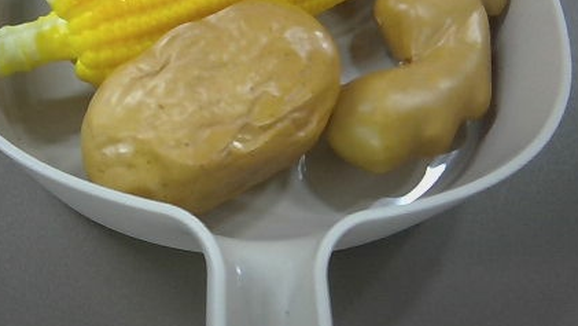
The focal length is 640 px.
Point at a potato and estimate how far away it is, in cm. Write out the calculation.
Pixel: (221, 105)
Opposite edges: (168, 33), (253, 184)
Size in the image = sqrt((253 - 168)**2 + (184 - 33)**2) = 173 px
Real size ~ 5.6 cm
Distance = focal length * real size / size in the image = 640 * 5.6 / 173 = 20.7 cm
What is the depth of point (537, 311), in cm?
22.8
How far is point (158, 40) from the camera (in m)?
0.21
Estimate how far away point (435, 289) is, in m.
0.23
